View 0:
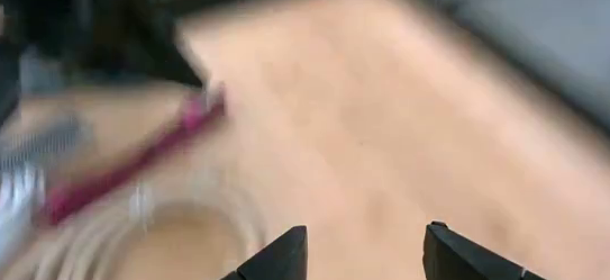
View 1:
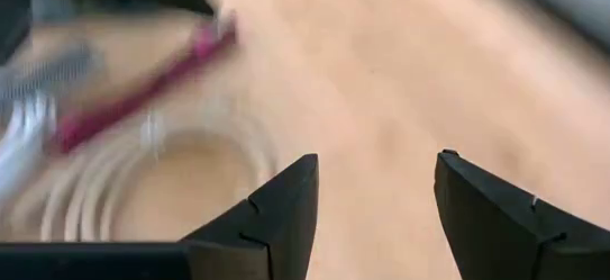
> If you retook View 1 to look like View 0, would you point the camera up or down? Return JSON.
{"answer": "up"}
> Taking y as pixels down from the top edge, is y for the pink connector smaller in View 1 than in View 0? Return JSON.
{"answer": "yes"}
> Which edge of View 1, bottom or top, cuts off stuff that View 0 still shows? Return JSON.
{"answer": "top"}
